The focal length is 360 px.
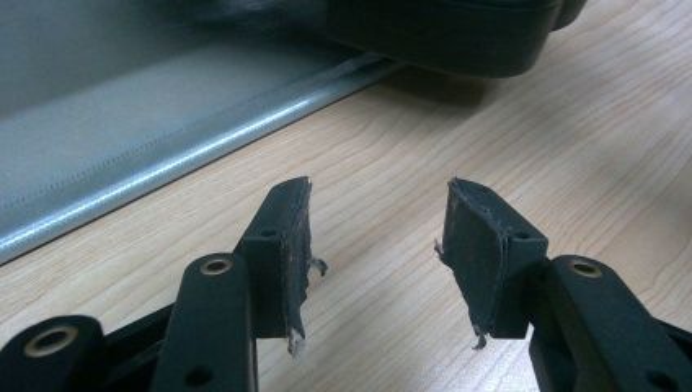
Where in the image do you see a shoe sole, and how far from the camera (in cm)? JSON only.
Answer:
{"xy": [457, 38], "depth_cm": 16.9}

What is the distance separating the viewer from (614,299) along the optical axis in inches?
2.37

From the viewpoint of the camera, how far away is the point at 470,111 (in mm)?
204

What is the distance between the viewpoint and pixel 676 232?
166 millimetres

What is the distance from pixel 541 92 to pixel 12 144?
0.954 ft

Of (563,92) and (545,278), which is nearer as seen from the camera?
(545,278)

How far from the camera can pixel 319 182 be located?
0.17 m

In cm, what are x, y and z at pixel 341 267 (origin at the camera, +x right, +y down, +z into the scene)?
(-0.2, 3.0, 15.0)

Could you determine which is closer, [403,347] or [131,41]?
[403,347]

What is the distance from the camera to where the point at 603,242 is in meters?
0.16

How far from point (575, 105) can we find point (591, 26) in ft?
0.30

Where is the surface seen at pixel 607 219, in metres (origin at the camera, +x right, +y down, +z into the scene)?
(0.126, 0.011, 0.169)

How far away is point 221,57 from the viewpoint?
21.8 centimetres

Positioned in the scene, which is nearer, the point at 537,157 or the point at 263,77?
the point at 537,157

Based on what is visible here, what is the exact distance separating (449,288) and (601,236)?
0.263 ft

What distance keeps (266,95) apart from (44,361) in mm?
170

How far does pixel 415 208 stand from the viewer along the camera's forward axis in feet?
0.55

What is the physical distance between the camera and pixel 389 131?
0.19 meters
